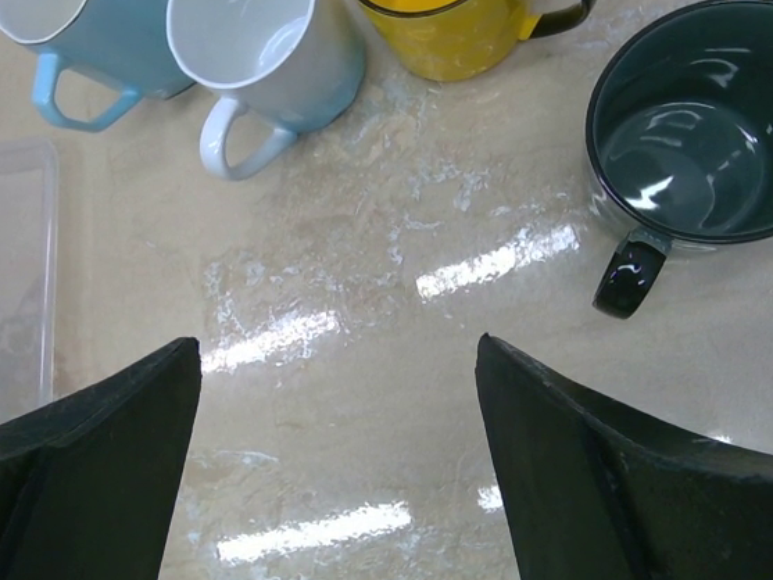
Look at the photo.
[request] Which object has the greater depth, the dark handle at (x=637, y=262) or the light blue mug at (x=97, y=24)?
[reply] the light blue mug
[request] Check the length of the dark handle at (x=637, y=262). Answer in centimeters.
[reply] 3.4 centimeters
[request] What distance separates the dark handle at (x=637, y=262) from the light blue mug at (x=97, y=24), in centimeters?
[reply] 28.8 centimeters
